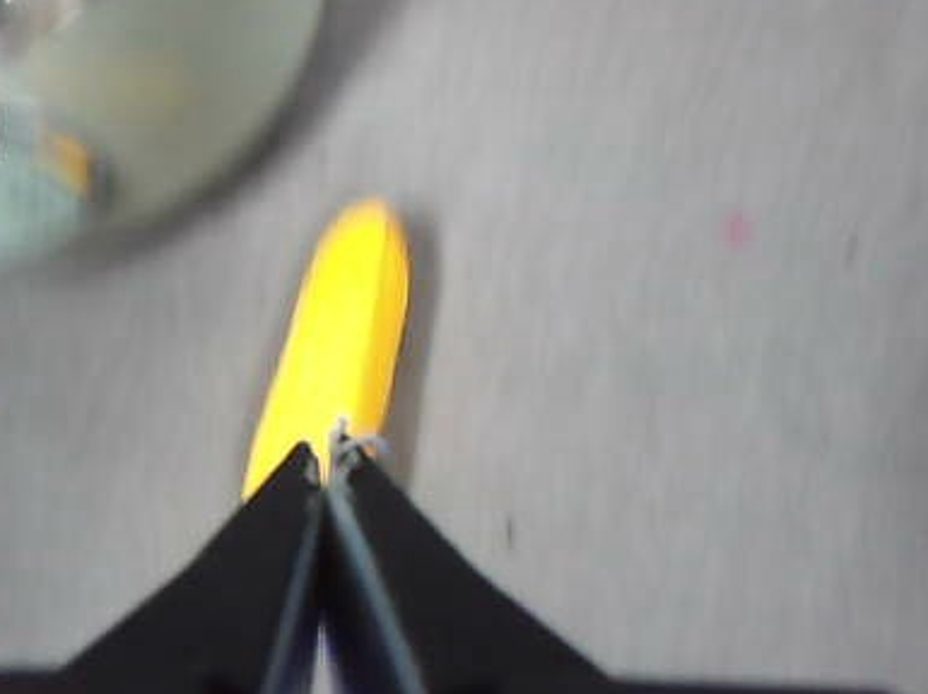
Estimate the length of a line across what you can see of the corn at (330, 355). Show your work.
Physical size ~ 4.0 cm
Opposite edges: (284, 341), (395, 376)
Size in the image = sqrt((395 - 284)**2 + (376 - 341)**2) = 116 px
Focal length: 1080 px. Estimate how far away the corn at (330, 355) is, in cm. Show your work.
Depth = focal length * physical size / size in the image = 1080 * 4.0 / 116 = 37.2 cm
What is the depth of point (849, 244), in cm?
36.4
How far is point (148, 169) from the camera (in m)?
0.390
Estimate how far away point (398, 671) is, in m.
0.083
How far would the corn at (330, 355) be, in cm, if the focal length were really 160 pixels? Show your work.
Depth = focal length * physical size / size in the image = 160 * 4.0 / 116 = 5.5 cm
